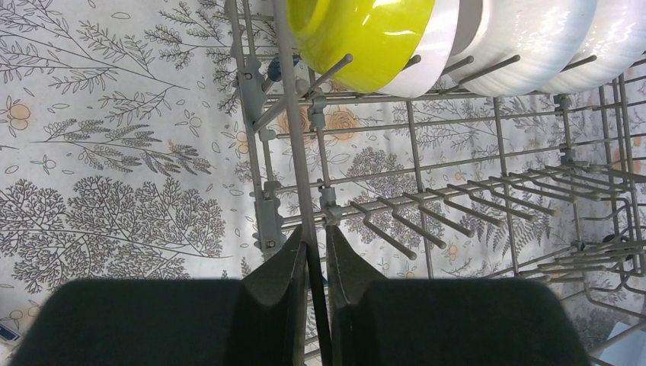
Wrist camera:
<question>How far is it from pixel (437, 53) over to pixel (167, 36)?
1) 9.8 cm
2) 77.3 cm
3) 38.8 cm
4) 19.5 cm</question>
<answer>4</answer>
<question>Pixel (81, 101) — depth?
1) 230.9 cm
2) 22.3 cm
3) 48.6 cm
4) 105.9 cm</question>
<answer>2</answer>
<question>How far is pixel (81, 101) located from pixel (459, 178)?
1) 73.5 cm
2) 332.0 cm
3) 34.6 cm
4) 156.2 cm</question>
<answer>3</answer>
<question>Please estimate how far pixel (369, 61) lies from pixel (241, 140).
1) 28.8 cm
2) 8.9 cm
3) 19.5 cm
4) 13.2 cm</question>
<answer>4</answer>
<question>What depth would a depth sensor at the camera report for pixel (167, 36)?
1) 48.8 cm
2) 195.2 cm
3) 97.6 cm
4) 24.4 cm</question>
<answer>4</answer>
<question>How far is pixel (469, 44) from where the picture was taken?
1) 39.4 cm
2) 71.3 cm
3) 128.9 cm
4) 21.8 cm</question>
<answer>4</answer>
